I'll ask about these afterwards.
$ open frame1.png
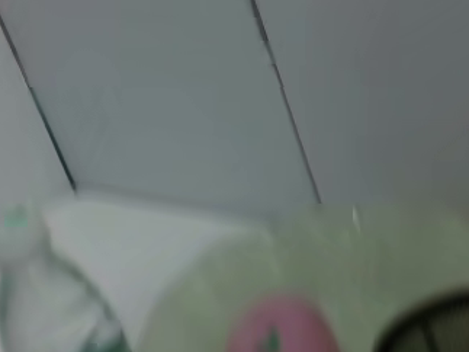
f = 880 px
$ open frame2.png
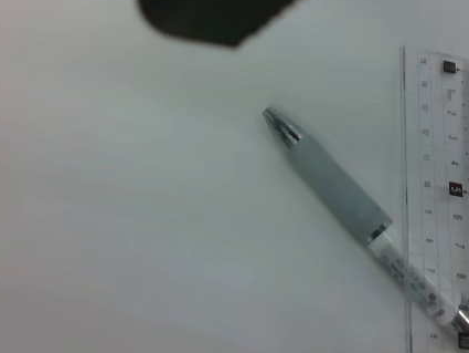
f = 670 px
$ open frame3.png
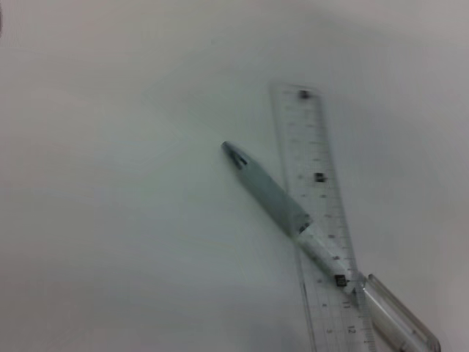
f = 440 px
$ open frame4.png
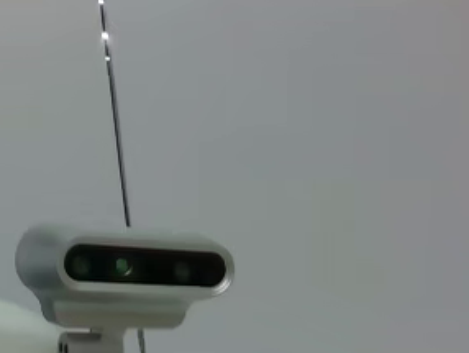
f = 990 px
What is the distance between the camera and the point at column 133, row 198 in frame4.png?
Around 84.2 centimetres
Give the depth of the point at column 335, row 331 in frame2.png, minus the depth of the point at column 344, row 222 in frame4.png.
-66.7 centimetres
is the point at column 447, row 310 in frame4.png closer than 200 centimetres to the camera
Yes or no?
Yes
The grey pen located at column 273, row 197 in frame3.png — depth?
Around 20.5 centimetres
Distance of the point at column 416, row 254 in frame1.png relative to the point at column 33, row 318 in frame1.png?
Around 24.8 centimetres
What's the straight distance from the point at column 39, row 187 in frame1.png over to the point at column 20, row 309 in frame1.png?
Around 55.4 centimetres
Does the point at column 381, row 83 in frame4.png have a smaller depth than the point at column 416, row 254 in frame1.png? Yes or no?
No
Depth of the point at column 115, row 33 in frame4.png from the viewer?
Around 84.8 centimetres
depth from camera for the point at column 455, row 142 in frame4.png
Around 89.6 centimetres
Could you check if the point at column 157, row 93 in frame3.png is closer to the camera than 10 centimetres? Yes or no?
No
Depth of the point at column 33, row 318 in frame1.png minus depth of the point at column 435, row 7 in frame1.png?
Around -8.9 centimetres
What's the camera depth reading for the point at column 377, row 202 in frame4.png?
Around 88.0 centimetres
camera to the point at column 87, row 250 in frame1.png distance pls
Around 83.0 centimetres
